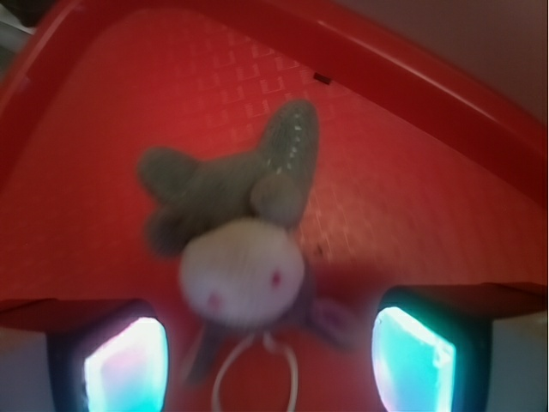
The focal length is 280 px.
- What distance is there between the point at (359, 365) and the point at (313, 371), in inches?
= 0.7
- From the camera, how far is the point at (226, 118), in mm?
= 113
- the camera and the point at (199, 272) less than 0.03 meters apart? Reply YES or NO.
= NO
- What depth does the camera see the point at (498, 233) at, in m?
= 0.103
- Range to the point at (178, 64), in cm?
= 11.7
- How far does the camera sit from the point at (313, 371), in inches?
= 3.9
